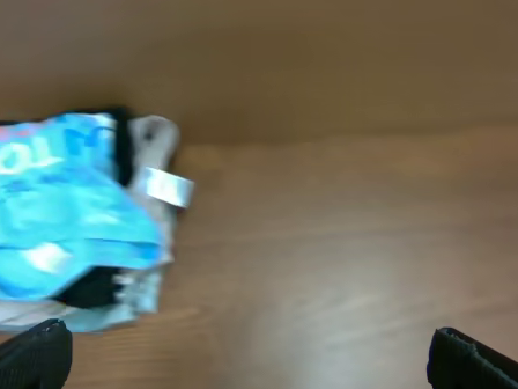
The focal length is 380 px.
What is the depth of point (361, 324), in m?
0.479
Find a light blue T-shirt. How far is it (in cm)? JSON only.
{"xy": [43, 213], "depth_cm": 39.6}
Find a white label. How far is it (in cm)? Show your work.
Location: (164, 183)
Edges: (142, 179), (190, 195)
Span in pixels = √((190 − 142)² + (195 − 179)²) = 51 px
Physical span ≈ 6.4 cm
Distance from the camera = focal length × physical span ÷ span in pixels = 380 × 6.4 ÷ 51 = 47.7 cm
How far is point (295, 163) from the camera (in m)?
0.579
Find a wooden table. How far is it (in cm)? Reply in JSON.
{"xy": [378, 254], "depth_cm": 51.5}
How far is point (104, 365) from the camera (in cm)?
47.2
